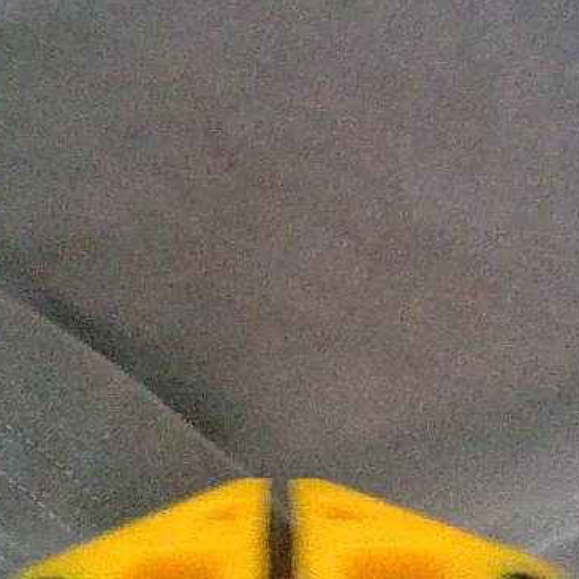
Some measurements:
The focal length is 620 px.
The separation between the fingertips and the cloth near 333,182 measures 5.3 cm.
